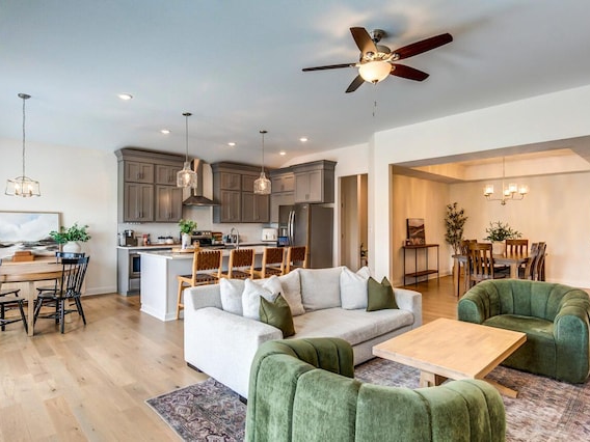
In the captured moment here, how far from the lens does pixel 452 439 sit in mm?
1229

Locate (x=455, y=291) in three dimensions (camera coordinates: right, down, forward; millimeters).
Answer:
(3060, 1340, 6935)

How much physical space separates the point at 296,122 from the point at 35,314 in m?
4.32

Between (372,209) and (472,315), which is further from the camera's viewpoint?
(372,209)

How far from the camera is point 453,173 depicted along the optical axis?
823 centimetres

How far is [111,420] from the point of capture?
7.73 ft

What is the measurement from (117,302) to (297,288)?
144 inches

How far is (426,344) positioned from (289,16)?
2.64 meters

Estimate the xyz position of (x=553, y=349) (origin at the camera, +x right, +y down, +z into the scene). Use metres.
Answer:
(2.20, 1.09, 3.13)

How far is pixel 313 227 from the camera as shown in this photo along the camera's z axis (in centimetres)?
728

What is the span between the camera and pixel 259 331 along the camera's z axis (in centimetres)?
255

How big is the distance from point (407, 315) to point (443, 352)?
121cm

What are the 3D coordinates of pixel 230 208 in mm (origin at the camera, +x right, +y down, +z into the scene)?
(-1464, -293, 7934)

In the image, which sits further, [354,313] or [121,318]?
[121,318]

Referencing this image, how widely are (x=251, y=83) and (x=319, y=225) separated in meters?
3.97

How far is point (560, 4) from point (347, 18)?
1.49 meters

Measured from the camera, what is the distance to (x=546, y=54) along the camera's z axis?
3.37 metres

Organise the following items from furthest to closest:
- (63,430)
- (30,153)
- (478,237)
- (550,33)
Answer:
(478,237) → (30,153) → (550,33) → (63,430)

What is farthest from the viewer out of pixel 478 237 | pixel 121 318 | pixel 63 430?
pixel 478 237

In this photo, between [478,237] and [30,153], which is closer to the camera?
[30,153]

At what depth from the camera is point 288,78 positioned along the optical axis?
3.80m

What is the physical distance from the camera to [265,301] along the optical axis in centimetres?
287

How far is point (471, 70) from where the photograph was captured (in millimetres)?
3687
